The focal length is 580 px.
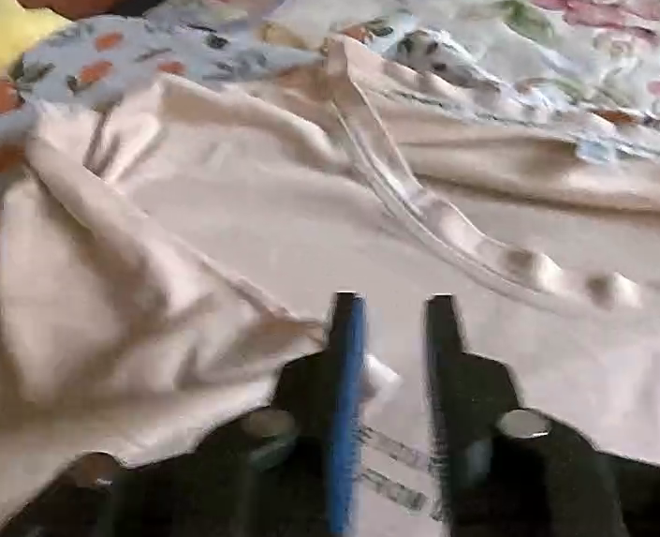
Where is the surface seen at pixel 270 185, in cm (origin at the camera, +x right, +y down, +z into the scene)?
(-2.3, -3.2, 22.2)

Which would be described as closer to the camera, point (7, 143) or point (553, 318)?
point (553, 318)

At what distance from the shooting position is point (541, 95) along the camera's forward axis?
2.100ft

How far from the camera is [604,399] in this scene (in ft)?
0.521

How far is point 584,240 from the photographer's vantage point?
0.640 feet

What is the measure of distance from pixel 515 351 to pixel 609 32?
0.754 metres

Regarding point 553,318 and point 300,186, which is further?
point 300,186

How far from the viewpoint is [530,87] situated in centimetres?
65.2

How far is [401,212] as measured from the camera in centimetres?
20.9

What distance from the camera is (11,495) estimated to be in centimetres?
15.4

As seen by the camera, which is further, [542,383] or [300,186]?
[300,186]

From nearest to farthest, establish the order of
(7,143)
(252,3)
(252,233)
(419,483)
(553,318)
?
(419,483)
(553,318)
(252,233)
(7,143)
(252,3)

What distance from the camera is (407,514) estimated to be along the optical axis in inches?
5.83

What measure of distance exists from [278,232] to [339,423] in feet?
0.445

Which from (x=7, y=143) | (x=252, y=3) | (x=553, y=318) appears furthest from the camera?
(x=252, y=3)

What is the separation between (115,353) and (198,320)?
0.100 feet

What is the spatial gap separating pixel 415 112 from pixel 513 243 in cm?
7.5

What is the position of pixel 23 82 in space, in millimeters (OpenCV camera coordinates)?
(-186, -101, 297)

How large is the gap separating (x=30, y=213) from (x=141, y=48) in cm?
13.4

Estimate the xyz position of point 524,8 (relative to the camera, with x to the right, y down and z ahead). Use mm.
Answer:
(294, -390, 779)

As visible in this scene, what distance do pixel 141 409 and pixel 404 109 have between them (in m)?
0.159

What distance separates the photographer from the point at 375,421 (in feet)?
0.542

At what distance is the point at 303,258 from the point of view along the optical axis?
0.202 m
